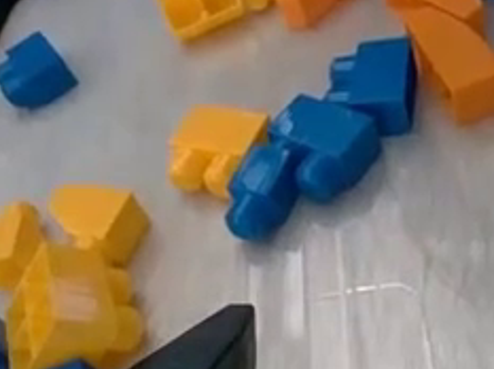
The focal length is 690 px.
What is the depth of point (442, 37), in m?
0.46
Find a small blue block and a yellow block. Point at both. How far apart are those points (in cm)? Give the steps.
Small blue block: pixel (266, 191), depth ≈ 42.0 cm
Yellow block: pixel (100, 217), depth ≈ 44.6 cm
Gap across the image ≈ 11.0 cm
Depth gap = 44.6 − 42.0 = 2.6 cm
Straight-line distance = √(gap across the image² + depth gap²) = √(11.0² + 2.6²) = 11.3 cm
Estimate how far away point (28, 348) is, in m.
0.39
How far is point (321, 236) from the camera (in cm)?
42.6
